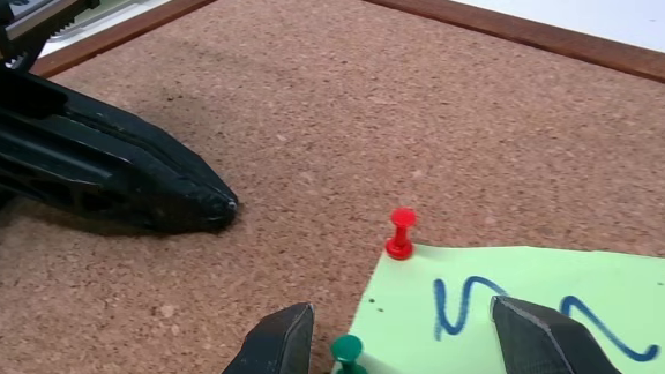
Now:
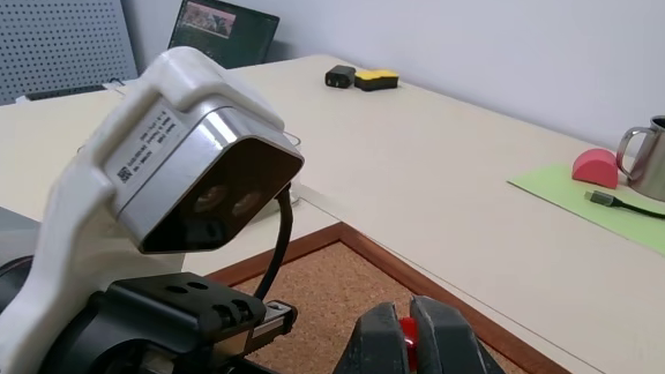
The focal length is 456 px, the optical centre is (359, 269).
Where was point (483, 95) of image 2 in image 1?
out of view
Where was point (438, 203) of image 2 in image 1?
out of view
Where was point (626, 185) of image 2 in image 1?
out of view
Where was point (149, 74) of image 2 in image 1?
out of view
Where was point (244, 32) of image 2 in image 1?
out of view
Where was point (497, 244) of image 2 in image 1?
out of view
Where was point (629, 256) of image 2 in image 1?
out of view
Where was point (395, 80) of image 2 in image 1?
out of view
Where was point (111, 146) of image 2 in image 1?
out of view
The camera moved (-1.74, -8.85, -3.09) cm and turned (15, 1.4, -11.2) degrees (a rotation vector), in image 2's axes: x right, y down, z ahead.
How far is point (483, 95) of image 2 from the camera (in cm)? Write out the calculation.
Same point in image 1: out of view, so can't triangulate
Depth by eye ≈ 70.0 cm
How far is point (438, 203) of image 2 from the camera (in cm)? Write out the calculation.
Same point in image 1: out of view, so can't triangulate
Depth by eye ≈ 42.5 cm
